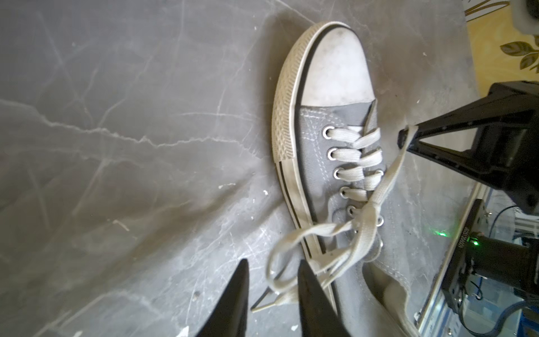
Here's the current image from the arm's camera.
(1) Where's the white toe cap relative to you, gripper frame, all three ways? Answer in a sentence.
Solution: Relative to the gripper's fingertips, the white toe cap is positioned 0.044m right, 0.077m up and 0.072m forward.
(2) How far off is the grey canvas sneaker from the hand's fingertips? Answer in a sentence.
Solution: The grey canvas sneaker sits 0.075m from the gripper's fingertips.
